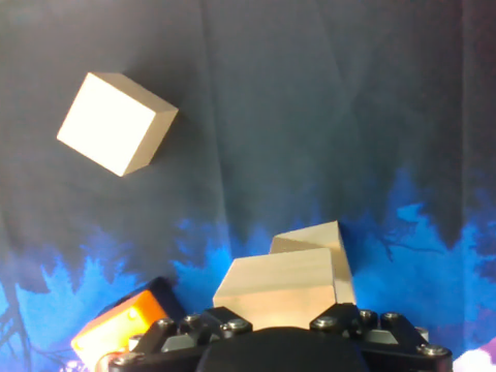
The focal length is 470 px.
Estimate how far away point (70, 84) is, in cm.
42.2
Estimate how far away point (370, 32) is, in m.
0.394
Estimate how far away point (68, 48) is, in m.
0.415
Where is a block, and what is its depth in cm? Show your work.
Location: (119, 118)
Edges: (94, 160), (138, 85)
Size in the image = √((138 - 94)² + (160 - 85)²) = 87 px
True size ≈ 7.4 cm
Distance = focal length · true size / size in the image = 470 · 7.4 / 87 = 40.0 cm
